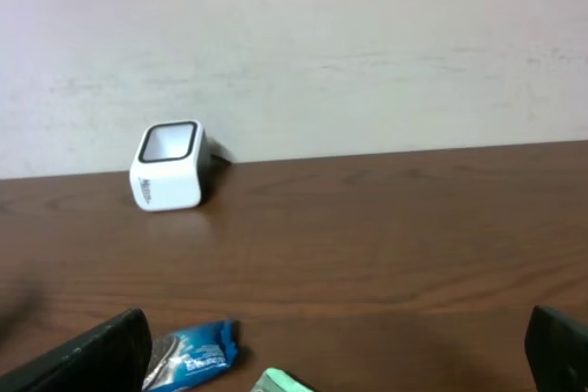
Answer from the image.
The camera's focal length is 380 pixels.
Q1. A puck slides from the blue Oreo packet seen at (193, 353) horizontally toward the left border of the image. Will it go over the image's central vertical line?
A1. no

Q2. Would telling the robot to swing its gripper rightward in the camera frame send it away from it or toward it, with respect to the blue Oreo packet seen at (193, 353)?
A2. away from it

